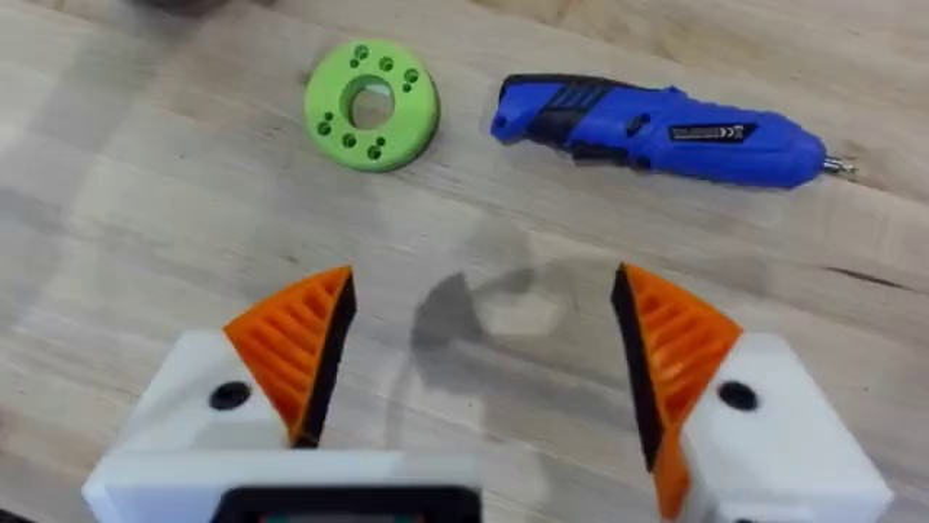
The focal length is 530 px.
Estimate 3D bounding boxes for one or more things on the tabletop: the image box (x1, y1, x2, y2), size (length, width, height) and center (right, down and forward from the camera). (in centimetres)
1. blue electric screwdriver: [491, 74, 855, 189]; [21.5, 5.0, 4.2]; [12.8, -8.0, 34.0] cm
2. green plastic ring: [305, 41, 438, 171]; [8.9, 8.6, 2.2]; [-6.1, -10.5, 36.7] cm

